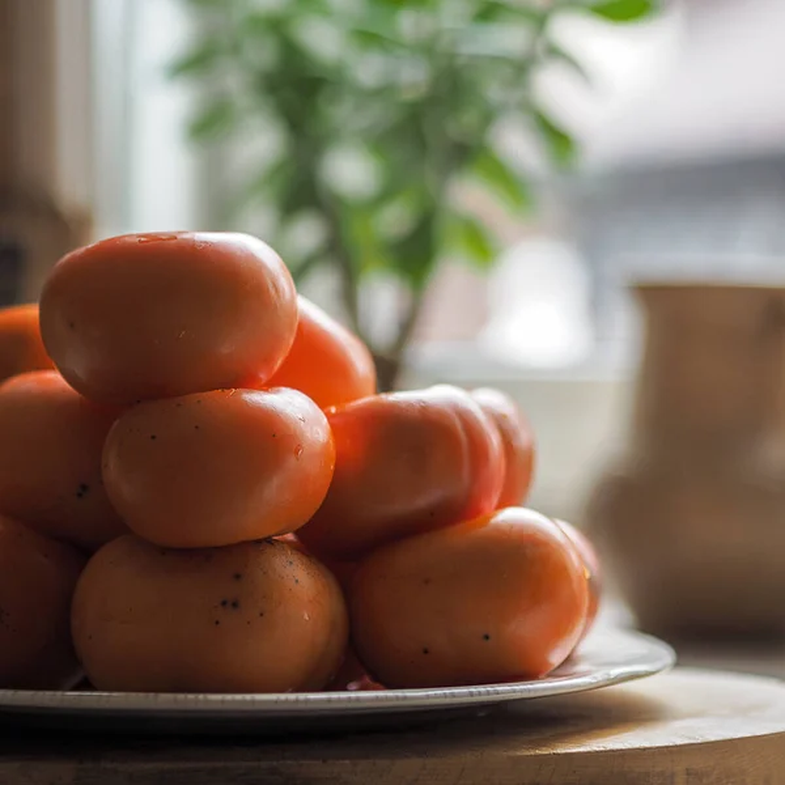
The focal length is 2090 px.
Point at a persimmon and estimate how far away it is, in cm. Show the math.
Pixel: (208, 619)
Edge pixels: (72, 614), (344, 622)
Size in the image = sqrt((344 - 72)**2 + (622 - 614)**2) = 272 px
Real size ~ 7.4 cm
Distance = focal length * real size / size in the image = 2090 * 7.4 / 272 = 56.9 cm
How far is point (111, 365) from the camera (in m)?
0.576
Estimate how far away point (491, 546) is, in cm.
59.0
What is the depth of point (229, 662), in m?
0.565
